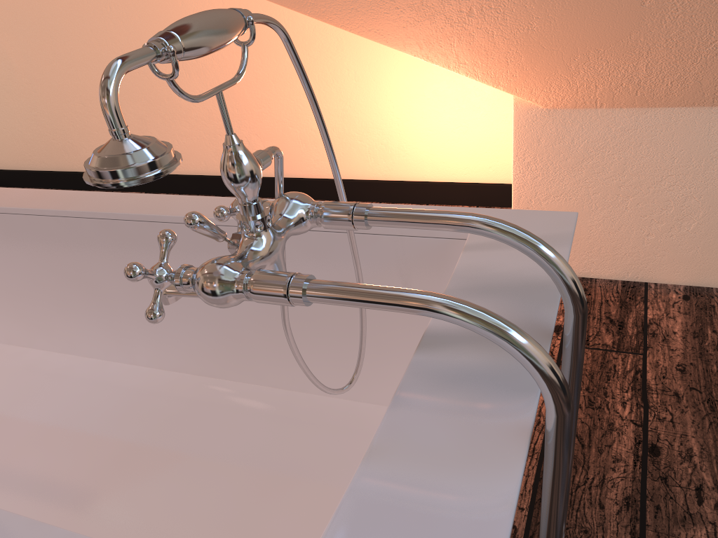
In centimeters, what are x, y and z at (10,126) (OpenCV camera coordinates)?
(-183, -88, 327)

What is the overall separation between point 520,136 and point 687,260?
627 mm

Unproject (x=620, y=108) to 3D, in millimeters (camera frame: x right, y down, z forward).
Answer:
(700, -496, 1665)

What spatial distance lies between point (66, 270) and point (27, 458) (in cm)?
39

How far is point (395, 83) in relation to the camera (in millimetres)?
2410

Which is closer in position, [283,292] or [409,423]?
[283,292]

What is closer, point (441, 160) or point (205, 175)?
point (441, 160)

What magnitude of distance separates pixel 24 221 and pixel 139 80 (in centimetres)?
178

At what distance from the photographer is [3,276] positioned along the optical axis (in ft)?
4.62

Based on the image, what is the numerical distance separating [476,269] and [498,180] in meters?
1.76

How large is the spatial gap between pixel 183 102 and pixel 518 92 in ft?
5.54

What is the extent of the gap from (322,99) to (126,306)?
153cm

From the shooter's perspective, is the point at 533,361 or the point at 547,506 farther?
the point at 547,506

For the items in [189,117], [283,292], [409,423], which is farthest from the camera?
[189,117]

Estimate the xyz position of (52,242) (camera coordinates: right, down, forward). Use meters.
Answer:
(-0.63, -0.11, 1.28)

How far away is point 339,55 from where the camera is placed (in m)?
2.43

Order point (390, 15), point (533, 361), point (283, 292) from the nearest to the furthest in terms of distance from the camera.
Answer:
1. point (533, 361)
2. point (283, 292)
3. point (390, 15)

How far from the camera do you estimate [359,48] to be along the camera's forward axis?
2383mm

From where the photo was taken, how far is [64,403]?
130 cm

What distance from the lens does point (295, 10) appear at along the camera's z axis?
1.56m

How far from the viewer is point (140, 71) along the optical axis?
279 centimetres

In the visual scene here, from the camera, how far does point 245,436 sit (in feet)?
3.79

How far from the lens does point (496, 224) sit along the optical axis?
0.62 m
